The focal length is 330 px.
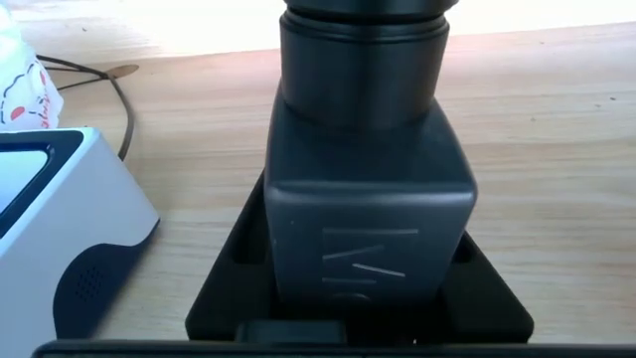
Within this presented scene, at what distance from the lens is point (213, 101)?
311mm

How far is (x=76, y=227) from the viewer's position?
0.13 metres

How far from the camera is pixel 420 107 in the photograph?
2.64 inches

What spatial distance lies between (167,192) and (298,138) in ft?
0.60

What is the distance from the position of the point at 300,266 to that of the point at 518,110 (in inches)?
9.19

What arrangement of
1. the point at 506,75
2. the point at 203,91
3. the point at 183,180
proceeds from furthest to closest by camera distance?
the point at 203,91
the point at 506,75
the point at 183,180

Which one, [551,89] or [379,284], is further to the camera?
[551,89]

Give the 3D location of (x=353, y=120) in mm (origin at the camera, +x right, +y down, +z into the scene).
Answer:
(7, -11, 64)

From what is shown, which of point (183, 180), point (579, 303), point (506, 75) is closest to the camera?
point (579, 303)

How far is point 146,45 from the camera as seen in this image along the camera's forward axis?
1.379ft

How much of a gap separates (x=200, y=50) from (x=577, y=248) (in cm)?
42.2

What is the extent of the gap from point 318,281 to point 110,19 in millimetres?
478

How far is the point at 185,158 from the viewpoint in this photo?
0.24m

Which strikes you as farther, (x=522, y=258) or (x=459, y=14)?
(x=459, y=14)

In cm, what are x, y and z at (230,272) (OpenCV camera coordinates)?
(-2.0, 2.2, 7.6)

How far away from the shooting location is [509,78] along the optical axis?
270 mm

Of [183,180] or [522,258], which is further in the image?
[183,180]

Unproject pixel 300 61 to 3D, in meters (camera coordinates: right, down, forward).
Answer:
(-0.003, -0.023, 0.062)

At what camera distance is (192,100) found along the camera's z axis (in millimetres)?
319

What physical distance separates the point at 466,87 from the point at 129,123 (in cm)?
29.8

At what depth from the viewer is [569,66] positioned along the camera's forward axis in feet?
0.89

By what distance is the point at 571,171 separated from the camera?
0.603 feet

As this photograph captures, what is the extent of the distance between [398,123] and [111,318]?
163mm
